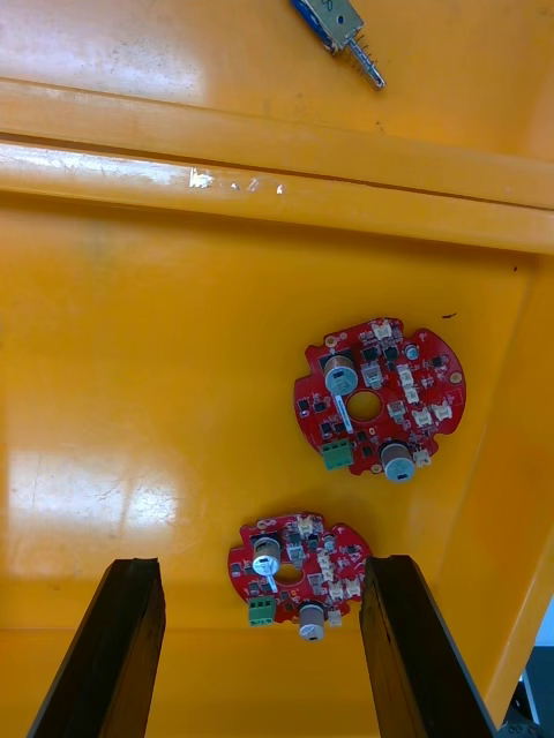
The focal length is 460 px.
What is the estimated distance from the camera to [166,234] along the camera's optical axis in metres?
0.22

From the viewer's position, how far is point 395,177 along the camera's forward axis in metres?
0.15

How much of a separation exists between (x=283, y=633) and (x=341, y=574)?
0.242ft

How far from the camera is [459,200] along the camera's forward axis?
15.9 cm

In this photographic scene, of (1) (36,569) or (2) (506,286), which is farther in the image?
(1) (36,569)

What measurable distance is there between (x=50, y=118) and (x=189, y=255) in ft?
0.29

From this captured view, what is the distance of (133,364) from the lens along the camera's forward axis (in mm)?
237

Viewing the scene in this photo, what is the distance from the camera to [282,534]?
27.1 centimetres

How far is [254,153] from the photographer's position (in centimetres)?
14.9

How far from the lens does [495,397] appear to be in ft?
0.85

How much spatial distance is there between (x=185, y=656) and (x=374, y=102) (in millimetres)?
341

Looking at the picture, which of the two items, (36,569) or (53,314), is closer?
(53,314)

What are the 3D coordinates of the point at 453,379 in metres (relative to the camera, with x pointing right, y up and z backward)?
(0.099, -0.012, -0.239)

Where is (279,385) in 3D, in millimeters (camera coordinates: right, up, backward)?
(8, -15, -248)

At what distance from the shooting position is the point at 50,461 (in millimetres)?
252

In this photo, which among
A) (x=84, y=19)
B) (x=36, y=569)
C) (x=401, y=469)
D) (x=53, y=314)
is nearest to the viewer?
(x=84, y=19)

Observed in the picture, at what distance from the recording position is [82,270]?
218 mm

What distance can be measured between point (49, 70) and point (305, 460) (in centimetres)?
22.8

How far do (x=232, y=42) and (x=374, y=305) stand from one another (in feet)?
0.45

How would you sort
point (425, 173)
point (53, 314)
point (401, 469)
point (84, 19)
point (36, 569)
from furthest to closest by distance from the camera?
point (36, 569) > point (401, 469) > point (53, 314) > point (84, 19) > point (425, 173)

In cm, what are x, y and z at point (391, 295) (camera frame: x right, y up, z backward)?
(6.5, 3.2, -23.5)

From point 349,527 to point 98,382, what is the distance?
16.7 cm

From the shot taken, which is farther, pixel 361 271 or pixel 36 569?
pixel 36 569
